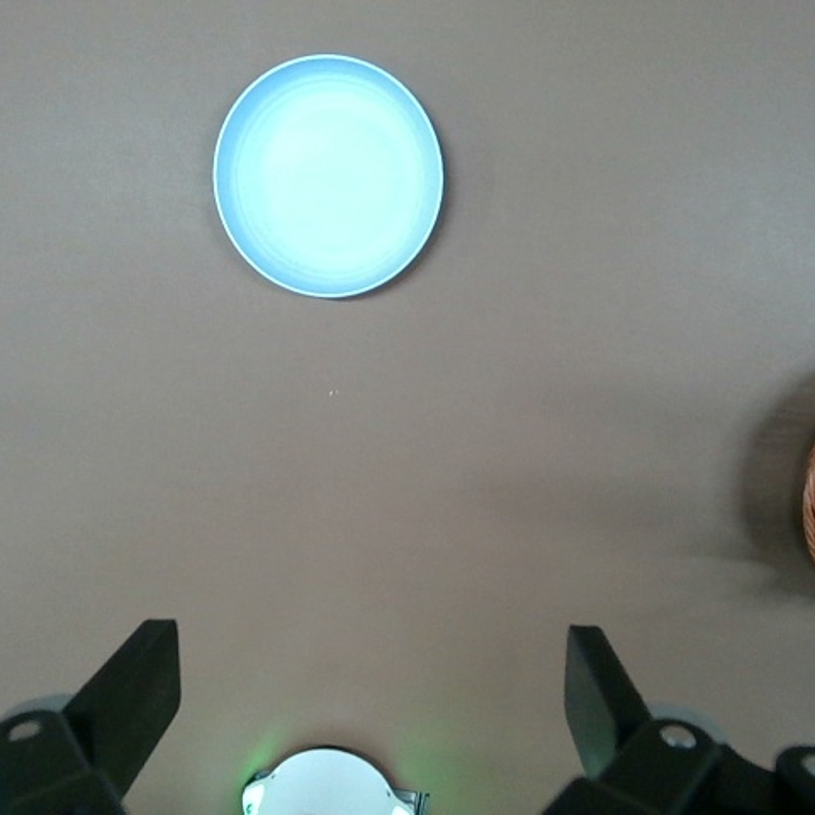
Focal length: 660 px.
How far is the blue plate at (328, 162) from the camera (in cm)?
55.3
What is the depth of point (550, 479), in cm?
63.6
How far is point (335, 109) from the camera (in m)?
0.570
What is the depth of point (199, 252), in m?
0.608
